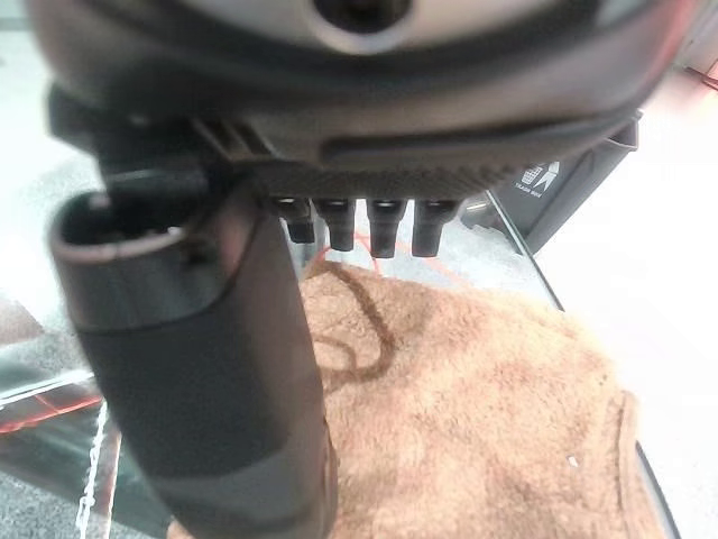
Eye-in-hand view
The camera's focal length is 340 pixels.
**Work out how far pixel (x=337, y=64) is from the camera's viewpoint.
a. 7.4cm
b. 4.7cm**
b.

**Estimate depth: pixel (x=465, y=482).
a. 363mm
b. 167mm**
b.

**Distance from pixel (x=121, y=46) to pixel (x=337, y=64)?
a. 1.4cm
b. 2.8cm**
b.

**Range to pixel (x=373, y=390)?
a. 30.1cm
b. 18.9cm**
b.

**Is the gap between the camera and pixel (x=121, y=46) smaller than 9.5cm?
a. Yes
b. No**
a.

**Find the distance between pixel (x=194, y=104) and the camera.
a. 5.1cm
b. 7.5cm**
a.

